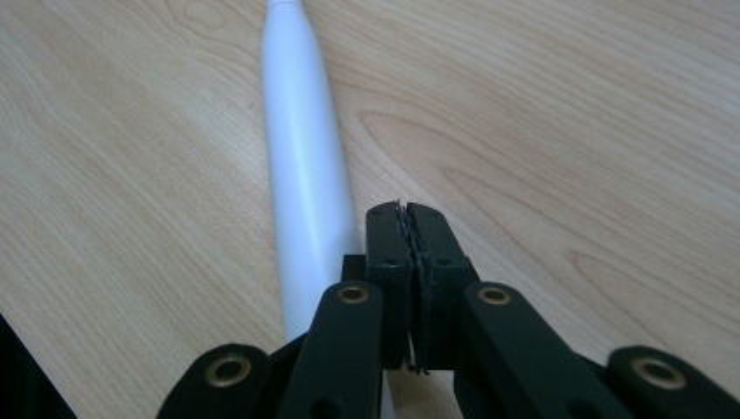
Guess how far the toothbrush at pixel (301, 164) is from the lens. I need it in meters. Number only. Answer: 0.127
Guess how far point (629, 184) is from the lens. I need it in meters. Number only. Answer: 0.131
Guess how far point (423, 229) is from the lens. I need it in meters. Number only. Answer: 0.088
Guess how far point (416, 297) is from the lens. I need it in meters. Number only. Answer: 0.079
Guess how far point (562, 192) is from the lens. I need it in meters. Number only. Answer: 0.131
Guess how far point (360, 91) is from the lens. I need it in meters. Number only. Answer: 0.152
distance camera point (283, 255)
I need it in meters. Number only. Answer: 0.121
